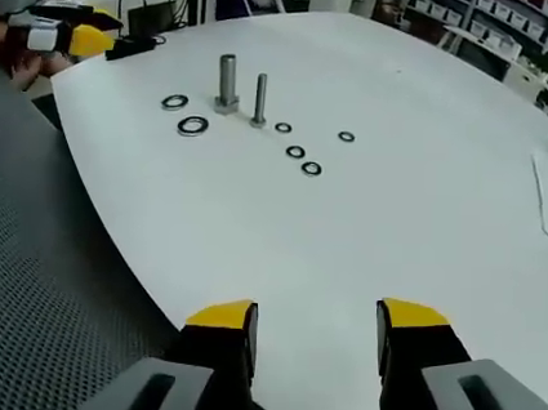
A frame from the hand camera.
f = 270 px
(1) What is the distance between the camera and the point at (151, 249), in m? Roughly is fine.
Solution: 0.19 metres
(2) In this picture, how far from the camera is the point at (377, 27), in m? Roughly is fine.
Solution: 0.83 metres
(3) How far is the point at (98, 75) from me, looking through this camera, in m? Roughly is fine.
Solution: 0.37 metres
